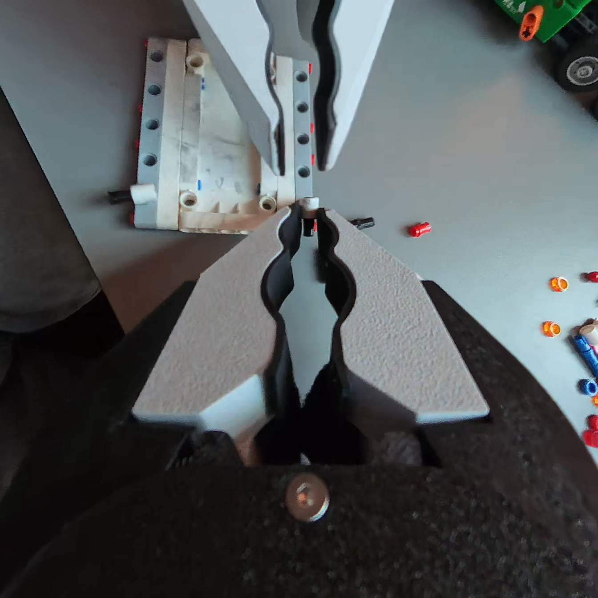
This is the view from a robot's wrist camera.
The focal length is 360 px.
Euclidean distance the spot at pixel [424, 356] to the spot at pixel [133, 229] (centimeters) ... 12
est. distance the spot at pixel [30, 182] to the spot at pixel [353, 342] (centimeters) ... 29
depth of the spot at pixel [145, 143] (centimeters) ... 14
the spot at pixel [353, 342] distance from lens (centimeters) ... 8
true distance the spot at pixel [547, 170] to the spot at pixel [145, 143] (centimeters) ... 21
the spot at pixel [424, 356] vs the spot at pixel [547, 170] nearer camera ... spot at pixel [424, 356]
